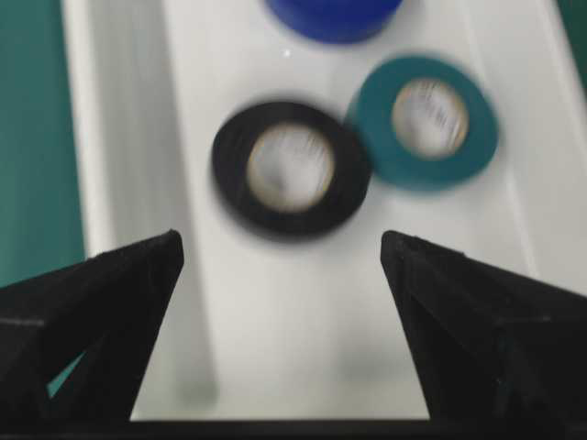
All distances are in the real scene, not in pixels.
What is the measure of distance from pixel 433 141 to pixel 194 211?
119mm

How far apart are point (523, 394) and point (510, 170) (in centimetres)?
24.4

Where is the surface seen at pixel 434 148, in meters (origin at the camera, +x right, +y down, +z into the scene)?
(0.068, -0.038, 0.282)

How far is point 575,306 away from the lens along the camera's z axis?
0.308 ft

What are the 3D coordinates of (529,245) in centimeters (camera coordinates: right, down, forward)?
(11.9, 0.8, 29.6)

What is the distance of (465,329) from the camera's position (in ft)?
0.330

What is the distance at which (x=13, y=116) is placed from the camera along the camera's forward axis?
0.880 feet

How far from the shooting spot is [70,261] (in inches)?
10.10

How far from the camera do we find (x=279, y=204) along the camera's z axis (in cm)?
25.7

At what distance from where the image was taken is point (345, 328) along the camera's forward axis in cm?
26.9

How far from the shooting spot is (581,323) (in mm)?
87

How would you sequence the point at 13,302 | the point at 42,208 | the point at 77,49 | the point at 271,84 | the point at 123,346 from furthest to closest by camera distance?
the point at 271,84 > the point at 42,208 > the point at 77,49 > the point at 123,346 > the point at 13,302

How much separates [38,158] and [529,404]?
0.242m

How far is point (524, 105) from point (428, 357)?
22.3 centimetres

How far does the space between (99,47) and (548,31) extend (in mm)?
225

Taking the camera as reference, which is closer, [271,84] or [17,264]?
[17,264]

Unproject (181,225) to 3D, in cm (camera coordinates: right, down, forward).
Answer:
(-4.8, -0.1, 26.5)

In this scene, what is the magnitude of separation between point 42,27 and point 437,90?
0.191 meters

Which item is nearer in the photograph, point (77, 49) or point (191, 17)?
point (77, 49)

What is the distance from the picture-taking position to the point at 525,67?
1.015 ft

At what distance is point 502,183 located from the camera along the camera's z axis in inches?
11.95

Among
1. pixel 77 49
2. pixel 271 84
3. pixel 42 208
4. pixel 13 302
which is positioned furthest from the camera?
pixel 271 84

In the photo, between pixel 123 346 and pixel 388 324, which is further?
pixel 388 324
